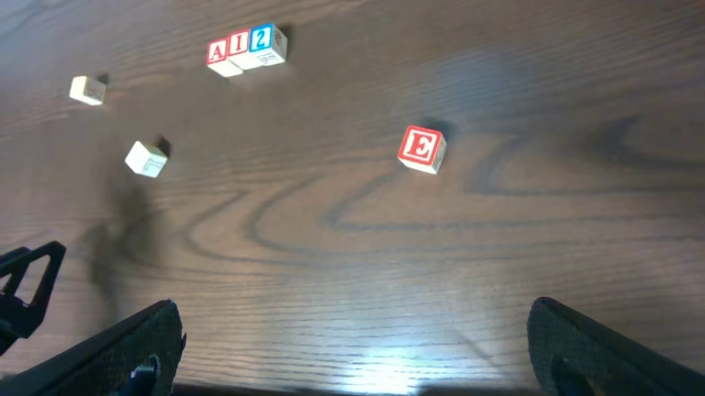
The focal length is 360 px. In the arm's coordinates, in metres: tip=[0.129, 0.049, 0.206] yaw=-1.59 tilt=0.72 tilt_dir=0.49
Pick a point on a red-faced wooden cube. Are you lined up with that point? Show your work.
Red-faced wooden cube: pixel (218, 64)
Where the gripper would land if lowered vertically: (456, 285)
Error right in the picture ≈ -0.249 m
Error up in the picture ≈ 0.243 m
Picture right, in the arm's axes = (cos(yaw), sin(yaw)) = (cos(-1.59), sin(-1.59)) = (-0.019, -1.000)
Picture up, in the arm's axes = (-sin(yaw), cos(yaw)) = (1.000, -0.019)
Move = error right · picture right + error up · picture up = -0.249 · (-0.019, -1.000) + 0.243 · (1.000, -0.019) = (0.248, 0.244) m
New position = tip + move = (0.129, 0.049) + (0.248, 0.244) = (0.377, 0.293) m
Length of the move = √(0.248² + 0.244²) = 0.348 m
Lined up (within 0.02 m)? 0.348 ≥ 0.02, so no
